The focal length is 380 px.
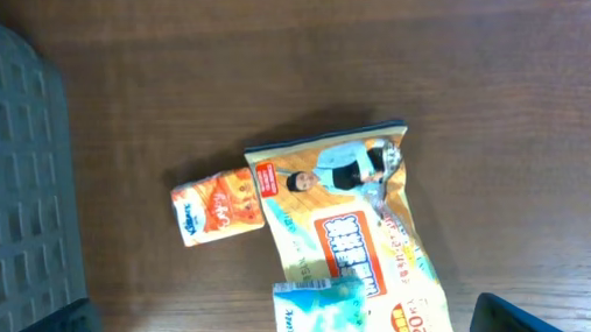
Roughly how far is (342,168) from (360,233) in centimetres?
5.7

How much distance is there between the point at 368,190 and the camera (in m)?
0.303

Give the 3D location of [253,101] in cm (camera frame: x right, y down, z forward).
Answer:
(-3.8, -5.8, 34.7)

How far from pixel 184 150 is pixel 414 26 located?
0.234 m

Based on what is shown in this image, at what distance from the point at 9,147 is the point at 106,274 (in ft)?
0.509

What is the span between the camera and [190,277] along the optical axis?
14.12 inches

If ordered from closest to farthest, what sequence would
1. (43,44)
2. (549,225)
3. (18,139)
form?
(18,139) → (549,225) → (43,44)

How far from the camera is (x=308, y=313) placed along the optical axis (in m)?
0.291

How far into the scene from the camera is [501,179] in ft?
1.096

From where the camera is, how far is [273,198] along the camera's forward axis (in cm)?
31.8

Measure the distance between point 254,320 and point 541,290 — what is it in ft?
0.863

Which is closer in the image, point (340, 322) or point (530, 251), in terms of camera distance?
point (340, 322)

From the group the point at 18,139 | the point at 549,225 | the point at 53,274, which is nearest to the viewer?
the point at 18,139

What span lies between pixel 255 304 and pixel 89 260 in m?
0.171

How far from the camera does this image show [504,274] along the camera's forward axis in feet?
1.106

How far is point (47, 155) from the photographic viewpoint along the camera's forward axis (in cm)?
31.7

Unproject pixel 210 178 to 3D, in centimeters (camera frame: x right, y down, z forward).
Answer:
(-7.4, 1.1, 32.9)

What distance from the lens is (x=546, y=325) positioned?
0.074 m

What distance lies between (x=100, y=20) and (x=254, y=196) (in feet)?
0.728

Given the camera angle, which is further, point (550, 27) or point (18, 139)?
point (550, 27)

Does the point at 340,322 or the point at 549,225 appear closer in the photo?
the point at 340,322

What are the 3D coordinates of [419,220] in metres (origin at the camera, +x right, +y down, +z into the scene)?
(0.111, 0.050, 0.341)

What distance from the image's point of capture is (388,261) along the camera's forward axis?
0.316 metres
